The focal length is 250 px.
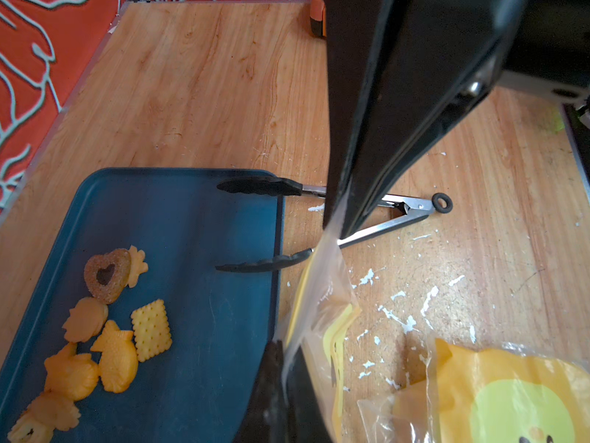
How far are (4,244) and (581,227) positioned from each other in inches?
26.52

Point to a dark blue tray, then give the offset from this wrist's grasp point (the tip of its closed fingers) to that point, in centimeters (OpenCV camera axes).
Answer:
[205,249], offset (-10.0, -1.8, 18.4)

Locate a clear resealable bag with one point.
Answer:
(315, 302)

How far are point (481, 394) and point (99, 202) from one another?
17.08 inches

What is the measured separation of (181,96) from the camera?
37.6 centimetres

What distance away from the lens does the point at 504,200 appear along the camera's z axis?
289 mm

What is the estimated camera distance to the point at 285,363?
0.081 m

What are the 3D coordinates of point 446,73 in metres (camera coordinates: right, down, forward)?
(0.037, -0.034, 0.062)

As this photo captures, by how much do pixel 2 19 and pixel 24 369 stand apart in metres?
0.429

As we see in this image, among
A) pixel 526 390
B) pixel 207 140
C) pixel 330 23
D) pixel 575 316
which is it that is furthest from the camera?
pixel 207 140

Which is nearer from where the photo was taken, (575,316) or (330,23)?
(330,23)

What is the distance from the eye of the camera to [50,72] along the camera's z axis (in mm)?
385

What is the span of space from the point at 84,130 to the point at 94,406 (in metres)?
0.347

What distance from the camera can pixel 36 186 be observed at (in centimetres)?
33.2

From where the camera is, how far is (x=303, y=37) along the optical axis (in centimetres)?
40.6

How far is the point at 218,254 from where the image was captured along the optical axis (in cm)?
27.8

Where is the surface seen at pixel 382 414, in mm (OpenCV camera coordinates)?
(76, 158, 225)

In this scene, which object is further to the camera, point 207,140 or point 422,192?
point 207,140

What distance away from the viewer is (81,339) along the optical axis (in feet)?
0.782
